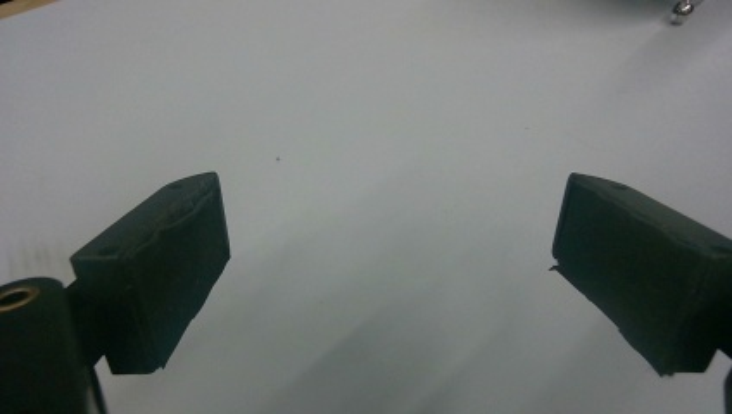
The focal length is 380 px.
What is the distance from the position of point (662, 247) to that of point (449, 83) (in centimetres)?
16.3

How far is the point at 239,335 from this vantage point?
130mm

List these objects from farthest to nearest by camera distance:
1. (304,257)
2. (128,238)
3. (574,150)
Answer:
1. (574,150)
2. (304,257)
3. (128,238)

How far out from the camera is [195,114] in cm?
20.6

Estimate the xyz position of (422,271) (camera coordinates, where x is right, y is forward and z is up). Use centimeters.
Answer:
(2.1, 14.1, -2.4)

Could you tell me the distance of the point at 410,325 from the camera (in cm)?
12.9

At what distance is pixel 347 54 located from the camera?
23.5 centimetres

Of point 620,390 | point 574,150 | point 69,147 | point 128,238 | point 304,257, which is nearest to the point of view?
point 128,238

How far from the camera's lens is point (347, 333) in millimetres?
128

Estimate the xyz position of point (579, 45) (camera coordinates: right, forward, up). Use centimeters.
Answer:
(12.9, 22.6, 9.8)

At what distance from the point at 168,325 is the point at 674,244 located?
92 millimetres

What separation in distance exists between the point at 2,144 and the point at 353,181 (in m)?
0.194

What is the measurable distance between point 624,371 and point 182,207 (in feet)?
0.441

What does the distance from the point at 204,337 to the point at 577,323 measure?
128 mm

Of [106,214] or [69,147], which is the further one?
[69,147]

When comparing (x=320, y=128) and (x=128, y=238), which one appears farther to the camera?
(x=320, y=128)

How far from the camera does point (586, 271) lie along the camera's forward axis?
0.274 feet

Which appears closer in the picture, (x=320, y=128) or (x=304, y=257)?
(x=304, y=257)

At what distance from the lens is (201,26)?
0.269 m

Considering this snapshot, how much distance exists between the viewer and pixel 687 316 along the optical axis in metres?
0.063

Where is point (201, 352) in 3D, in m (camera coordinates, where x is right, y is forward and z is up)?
(-0.056, 0.127, -0.050)

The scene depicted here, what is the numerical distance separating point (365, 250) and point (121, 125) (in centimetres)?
15.9

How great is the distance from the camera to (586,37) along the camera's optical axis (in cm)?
23.0
